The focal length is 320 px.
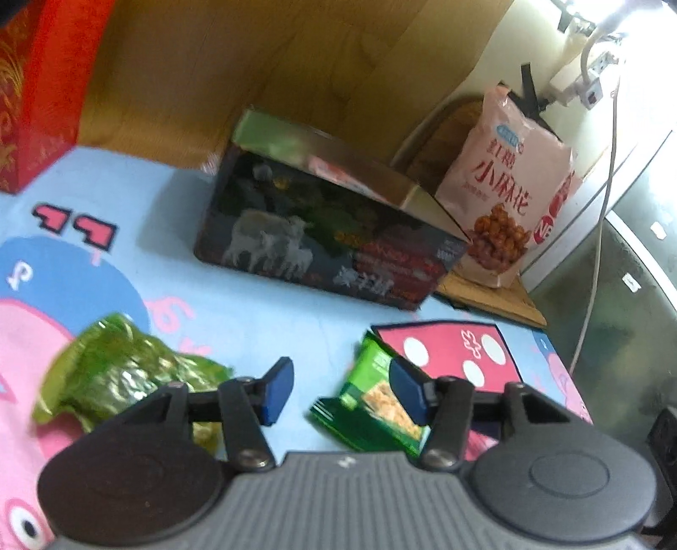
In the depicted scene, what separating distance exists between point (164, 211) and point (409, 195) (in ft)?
0.653

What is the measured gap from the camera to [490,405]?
8.9cm

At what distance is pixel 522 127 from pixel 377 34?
7.92 inches

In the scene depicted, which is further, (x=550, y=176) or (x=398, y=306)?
(x=550, y=176)

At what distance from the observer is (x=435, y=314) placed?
29.6 centimetres

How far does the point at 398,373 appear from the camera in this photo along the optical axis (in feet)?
0.419

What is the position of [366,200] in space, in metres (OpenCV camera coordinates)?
(0.012, -0.055, 0.188)

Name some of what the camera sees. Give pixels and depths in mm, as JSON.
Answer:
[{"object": "green cracker packet", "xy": [372, 411], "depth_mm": 155}, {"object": "dark open box", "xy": [322, 224], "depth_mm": 193}, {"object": "blue cartoon mat", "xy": [262, 305], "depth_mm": 193}, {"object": "large pink snack bag", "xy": [508, 186], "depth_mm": 321}, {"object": "crumpled green foil snack bag", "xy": [114, 372], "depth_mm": 103}, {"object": "wooden board", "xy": [262, 64], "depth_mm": 229}]

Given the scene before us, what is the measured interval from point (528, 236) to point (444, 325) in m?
0.189

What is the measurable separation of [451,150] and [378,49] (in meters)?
0.159

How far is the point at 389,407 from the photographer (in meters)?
0.161

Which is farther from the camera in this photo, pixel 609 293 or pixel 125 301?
pixel 609 293

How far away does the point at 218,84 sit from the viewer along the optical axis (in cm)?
23.4

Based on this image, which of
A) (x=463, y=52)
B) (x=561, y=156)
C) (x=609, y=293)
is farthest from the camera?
(x=609, y=293)

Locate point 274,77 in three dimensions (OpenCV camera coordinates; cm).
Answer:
(-6.9, -20.3, 24.4)

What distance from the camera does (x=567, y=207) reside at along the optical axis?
19.68 inches

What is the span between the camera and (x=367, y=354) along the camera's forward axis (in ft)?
0.611

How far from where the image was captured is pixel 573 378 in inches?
19.06
